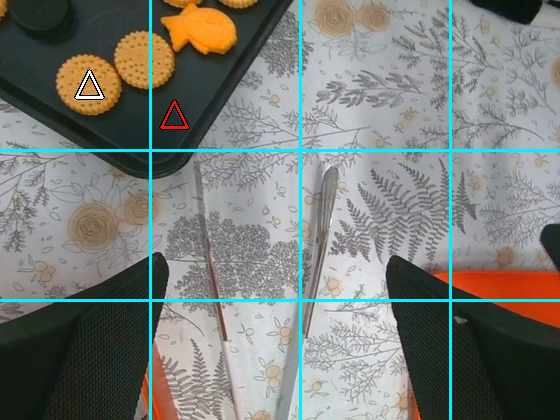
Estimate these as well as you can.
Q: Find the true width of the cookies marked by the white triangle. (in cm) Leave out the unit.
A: 5.0
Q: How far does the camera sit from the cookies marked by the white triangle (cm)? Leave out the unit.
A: 30.2
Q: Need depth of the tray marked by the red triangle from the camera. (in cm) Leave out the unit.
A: 32.2
